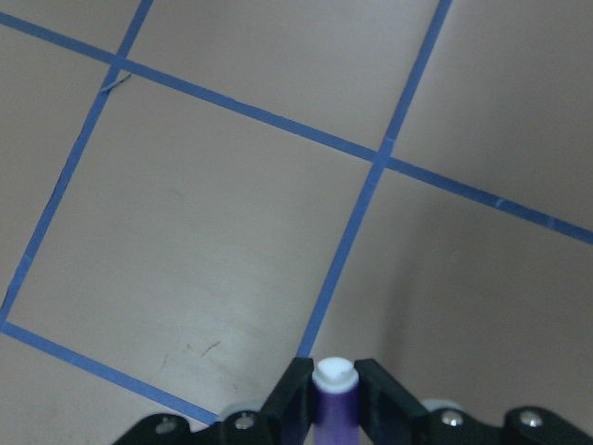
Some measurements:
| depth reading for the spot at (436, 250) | 13.6 inches |
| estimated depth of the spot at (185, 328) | 13.7 inches |
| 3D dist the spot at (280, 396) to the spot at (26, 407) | 12.9 inches |
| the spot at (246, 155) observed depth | 14.2 inches |
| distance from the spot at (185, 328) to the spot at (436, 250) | 8.3 inches |
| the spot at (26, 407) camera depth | 13.7 inches |
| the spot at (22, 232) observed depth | 14.3 inches |
